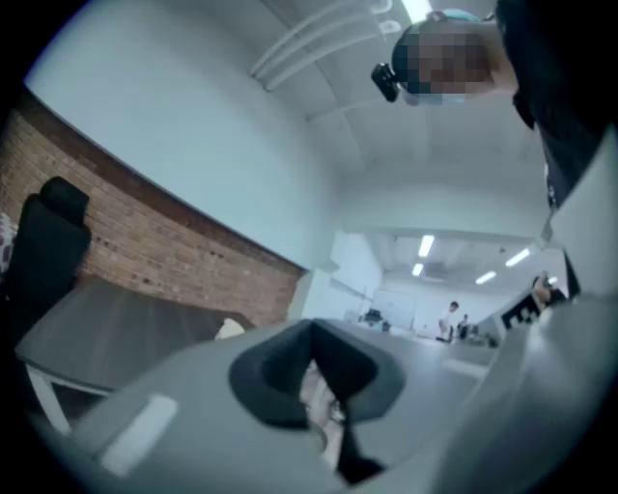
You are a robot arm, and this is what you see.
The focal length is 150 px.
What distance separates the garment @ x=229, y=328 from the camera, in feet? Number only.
2.3
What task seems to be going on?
Unclear; possibly handling something with the gripper.
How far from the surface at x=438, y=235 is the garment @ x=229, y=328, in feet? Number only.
6.8
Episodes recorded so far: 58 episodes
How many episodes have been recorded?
58 episodes.
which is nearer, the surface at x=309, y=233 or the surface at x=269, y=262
surface at x=269, y=262
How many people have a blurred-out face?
Just one.
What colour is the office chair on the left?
The office chair is black.
